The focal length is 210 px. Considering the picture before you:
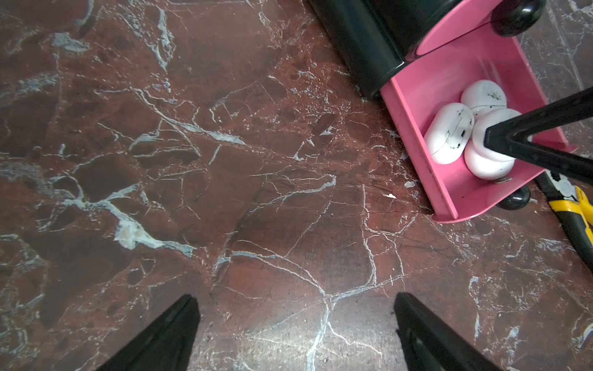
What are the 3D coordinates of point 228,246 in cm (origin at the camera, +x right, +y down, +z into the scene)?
(-6.1, 5.3, 18.9)

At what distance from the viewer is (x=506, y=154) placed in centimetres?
15.8

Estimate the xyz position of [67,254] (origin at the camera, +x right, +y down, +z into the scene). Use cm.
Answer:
(-18.6, 5.3, 16.9)

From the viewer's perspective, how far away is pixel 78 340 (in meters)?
0.160

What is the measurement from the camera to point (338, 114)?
23.0 centimetres

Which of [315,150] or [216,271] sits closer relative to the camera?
[216,271]

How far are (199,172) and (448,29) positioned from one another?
232mm

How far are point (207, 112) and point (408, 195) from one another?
22.6 centimetres

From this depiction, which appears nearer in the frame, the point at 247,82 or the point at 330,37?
the point at 247,82

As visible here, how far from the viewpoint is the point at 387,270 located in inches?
8.20

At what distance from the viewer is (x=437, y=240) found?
0.731ft

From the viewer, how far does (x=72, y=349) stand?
15.8cm

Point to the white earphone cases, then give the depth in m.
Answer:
(449, 137), 0.206 m

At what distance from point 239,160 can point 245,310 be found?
128 mm

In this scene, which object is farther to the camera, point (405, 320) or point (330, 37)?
point (330, 37)

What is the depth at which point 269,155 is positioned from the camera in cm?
21.0

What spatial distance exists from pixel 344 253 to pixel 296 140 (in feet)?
0.382

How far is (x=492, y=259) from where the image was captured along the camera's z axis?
0.753 feet
